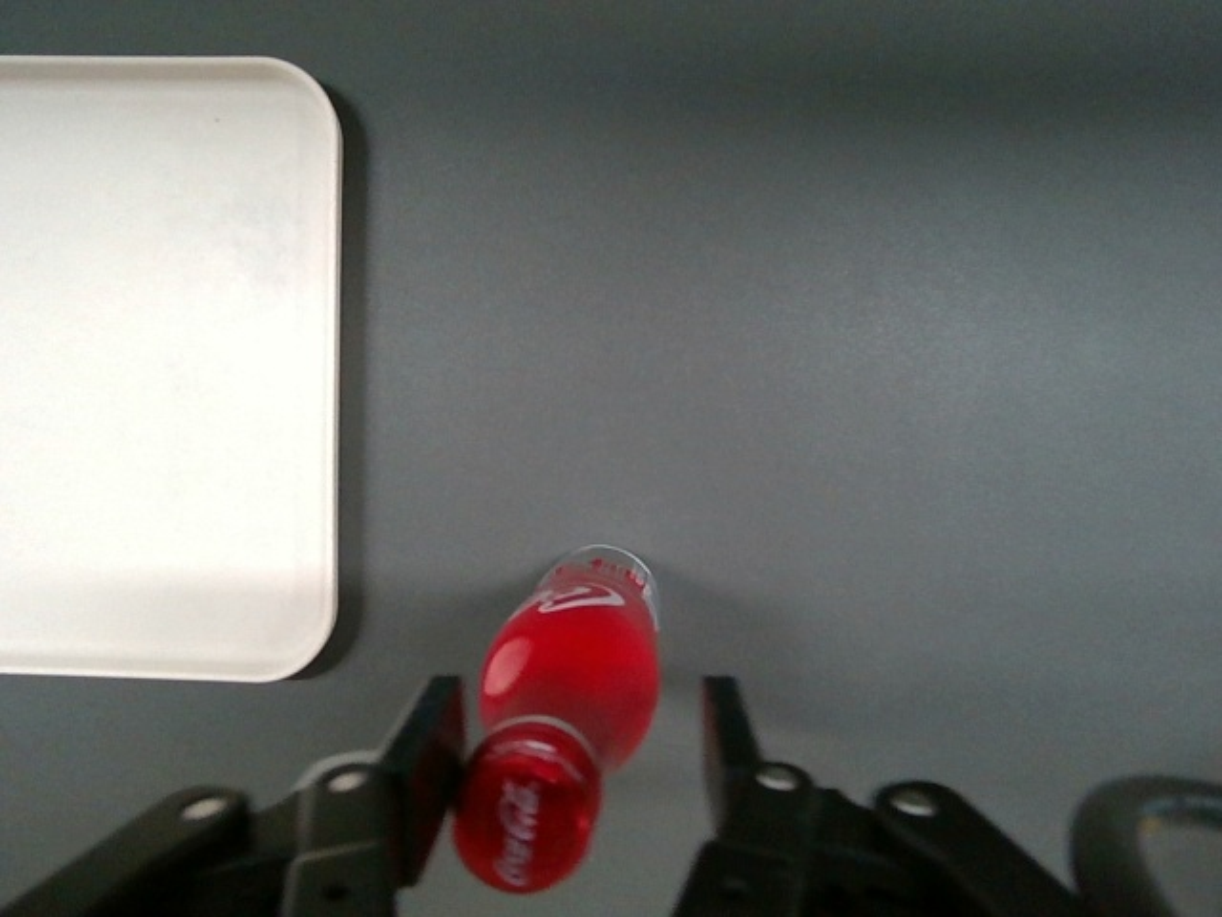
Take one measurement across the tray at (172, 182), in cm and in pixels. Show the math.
Actual size: about 27.0 cm
Opposite edges: (170, 60), (170, 677)
Size in the image = 677 - 60 = 617 px
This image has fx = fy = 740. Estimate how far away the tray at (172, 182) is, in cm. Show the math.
Depth = focal length * actual size / size in the image = 740 * 27.0 / 617 = 32.4 cm
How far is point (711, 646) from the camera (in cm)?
31.7
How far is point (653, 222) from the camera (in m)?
0.31
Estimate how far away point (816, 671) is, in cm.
31.6
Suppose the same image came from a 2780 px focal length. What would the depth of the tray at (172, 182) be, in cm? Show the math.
Depth = focal length * actual size / size in the image = 2780 * 27.0 / 617 = 121.7 cm
